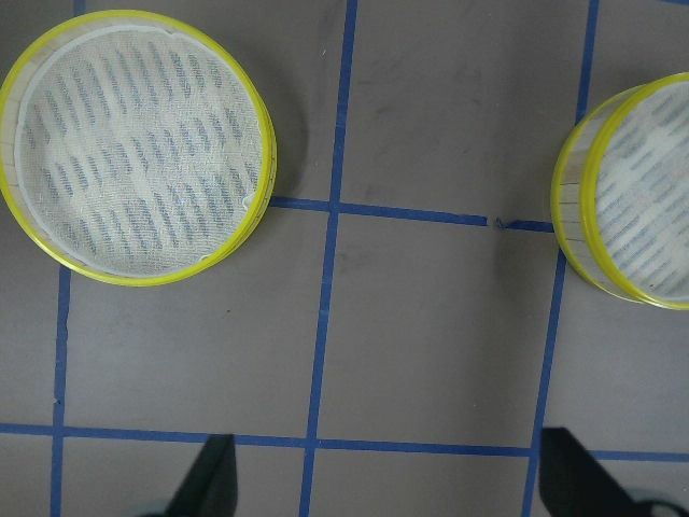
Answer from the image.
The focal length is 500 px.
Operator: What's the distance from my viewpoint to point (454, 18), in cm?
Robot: Looks like 47.4 centimeters.
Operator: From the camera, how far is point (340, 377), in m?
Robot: Close to 0.500 meters.
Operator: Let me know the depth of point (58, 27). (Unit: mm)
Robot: Roughly 384 millimeters.
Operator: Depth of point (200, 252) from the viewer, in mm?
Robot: Depth: 442 millimeters.
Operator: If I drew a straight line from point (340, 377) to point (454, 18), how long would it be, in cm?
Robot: Approximately 36.6 centimeters.
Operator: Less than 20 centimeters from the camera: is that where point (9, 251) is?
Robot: No.
